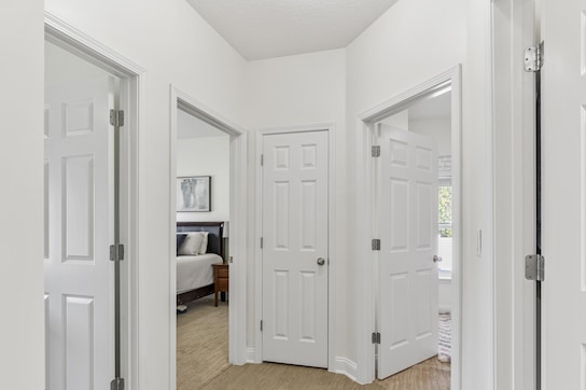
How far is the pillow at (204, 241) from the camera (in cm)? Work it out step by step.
Endpoints: (204, 231), (203, 254)
Physical span ≈ 37.4 cm
Apparent span = √((204 − 203)² + (254 − 231)²) = 23 px
Focal length ≈ 340 px
Depth = focal length × physical span / apparent span = 340 × 37.4 / 23 = 552.9 cm
